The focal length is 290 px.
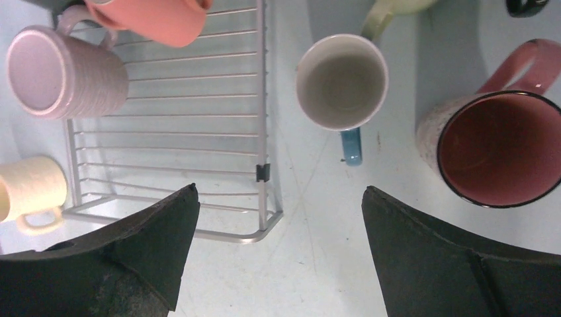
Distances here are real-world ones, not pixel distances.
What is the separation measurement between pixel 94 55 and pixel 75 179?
19.2 centimetres

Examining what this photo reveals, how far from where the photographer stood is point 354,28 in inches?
12.99

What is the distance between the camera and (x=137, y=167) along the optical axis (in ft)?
1.476

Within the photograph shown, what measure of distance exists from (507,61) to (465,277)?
0.257m

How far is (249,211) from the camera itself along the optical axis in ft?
1.348

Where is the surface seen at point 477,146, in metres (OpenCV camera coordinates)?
(0.211, -0.013, 0.307)

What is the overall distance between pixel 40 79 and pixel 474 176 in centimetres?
47.8

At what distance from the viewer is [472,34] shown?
297 millimetres

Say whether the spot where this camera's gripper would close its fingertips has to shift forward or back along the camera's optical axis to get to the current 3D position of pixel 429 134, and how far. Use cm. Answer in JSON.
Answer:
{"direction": "forward", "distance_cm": 10.2}

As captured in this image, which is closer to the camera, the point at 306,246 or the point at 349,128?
the point at 349,128

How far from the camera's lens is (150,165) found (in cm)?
44.9

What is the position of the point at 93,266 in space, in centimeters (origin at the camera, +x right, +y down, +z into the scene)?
(-4.4, 2.5, 6.6)

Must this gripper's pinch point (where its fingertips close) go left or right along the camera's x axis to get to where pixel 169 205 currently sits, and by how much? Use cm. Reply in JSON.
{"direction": "left", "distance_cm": 4.3}

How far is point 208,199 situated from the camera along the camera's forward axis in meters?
0.429

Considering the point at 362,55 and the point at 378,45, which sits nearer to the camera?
the point at 362,55

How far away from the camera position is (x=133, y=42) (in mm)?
417

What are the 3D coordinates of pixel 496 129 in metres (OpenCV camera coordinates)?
(0.224, -0.030, 0.296)

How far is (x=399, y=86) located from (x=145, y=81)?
1.170 ft

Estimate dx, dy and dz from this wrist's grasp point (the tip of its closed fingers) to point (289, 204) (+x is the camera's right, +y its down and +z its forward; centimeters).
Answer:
(1.0, 4.6, 24.2)

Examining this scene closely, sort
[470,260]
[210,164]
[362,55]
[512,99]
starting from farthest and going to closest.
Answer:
[210,164]
[362,55]
[512,99]
[470,260]

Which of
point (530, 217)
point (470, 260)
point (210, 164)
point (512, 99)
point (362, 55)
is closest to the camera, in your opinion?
point (470, 260)

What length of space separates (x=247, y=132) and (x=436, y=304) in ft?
1.102

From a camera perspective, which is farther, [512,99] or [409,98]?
[409,98]

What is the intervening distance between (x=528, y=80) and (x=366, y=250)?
10.00 inches

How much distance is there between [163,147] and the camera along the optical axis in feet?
1.422

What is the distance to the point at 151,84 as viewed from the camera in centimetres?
42.4

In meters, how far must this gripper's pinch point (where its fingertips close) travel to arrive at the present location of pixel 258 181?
0.175
